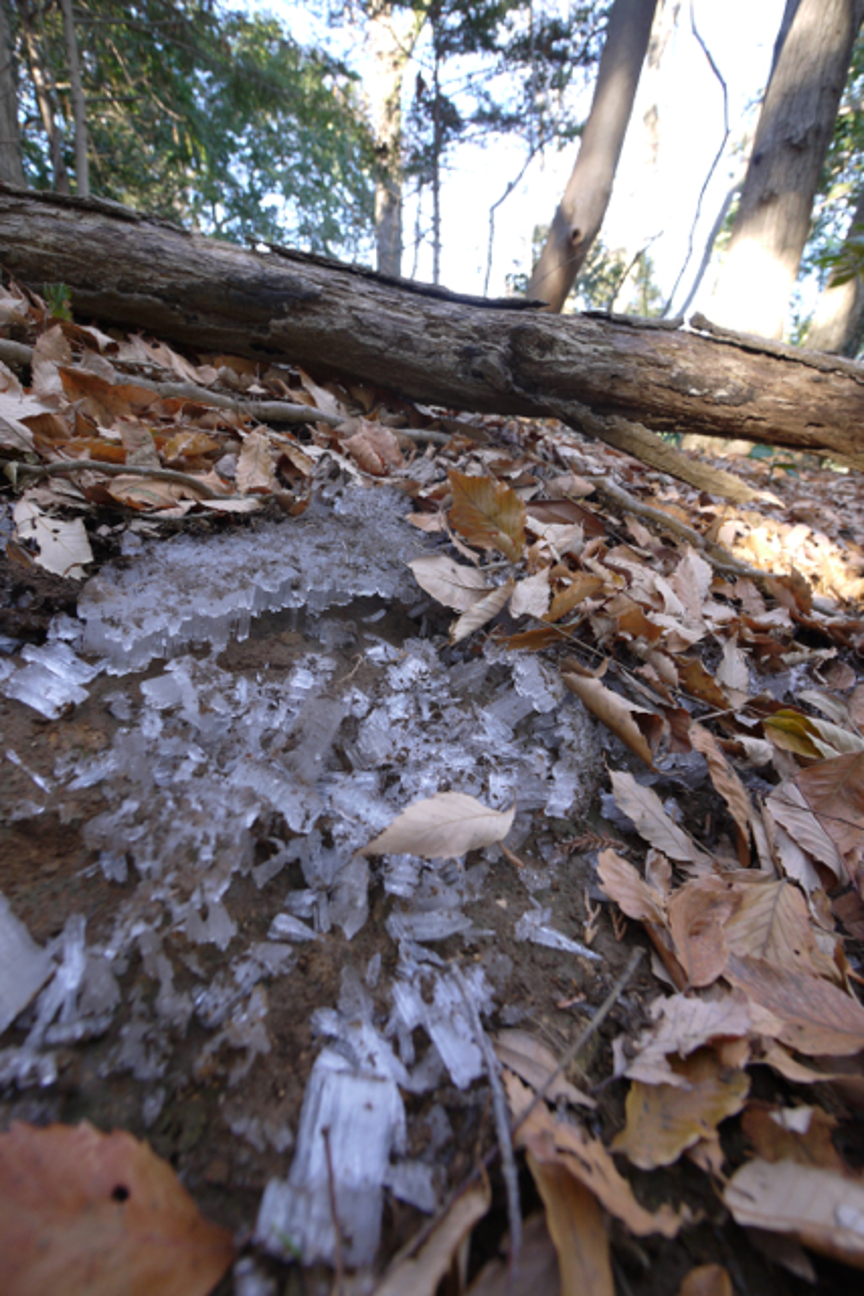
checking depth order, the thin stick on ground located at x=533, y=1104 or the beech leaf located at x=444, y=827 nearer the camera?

The thin stick on ground.

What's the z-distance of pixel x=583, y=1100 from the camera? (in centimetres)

26.0 centimetres.

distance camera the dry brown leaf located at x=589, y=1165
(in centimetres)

24.0 centimetres.

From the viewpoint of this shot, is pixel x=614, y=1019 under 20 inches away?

Yes.

